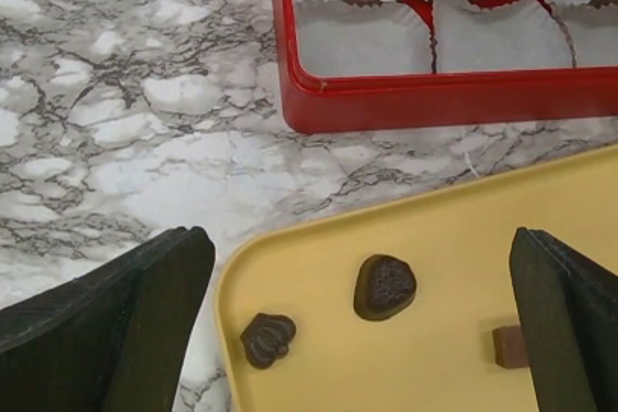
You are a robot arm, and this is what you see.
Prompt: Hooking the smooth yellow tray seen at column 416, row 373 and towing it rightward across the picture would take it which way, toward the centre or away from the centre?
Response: away from the centre

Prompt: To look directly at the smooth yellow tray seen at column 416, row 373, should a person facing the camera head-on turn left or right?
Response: left

